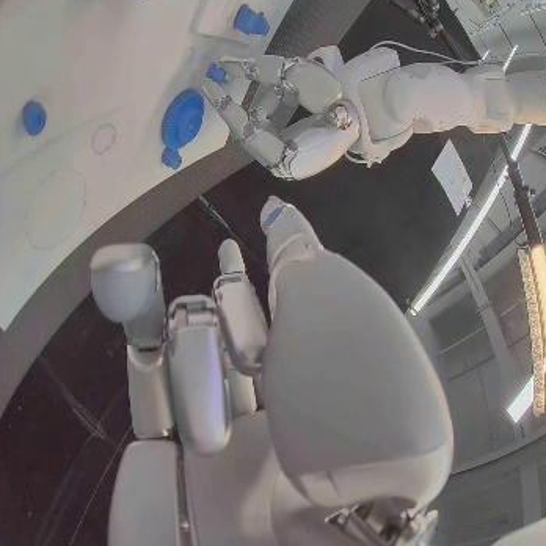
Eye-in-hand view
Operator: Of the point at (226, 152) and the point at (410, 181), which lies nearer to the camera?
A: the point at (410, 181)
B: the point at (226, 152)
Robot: B
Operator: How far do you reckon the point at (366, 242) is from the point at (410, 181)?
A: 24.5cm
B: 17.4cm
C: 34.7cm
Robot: C
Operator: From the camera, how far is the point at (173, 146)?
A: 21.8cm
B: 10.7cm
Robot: A
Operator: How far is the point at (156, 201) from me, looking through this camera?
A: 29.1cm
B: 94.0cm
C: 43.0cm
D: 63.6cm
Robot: A
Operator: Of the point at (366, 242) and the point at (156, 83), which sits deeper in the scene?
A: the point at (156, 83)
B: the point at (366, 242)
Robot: B
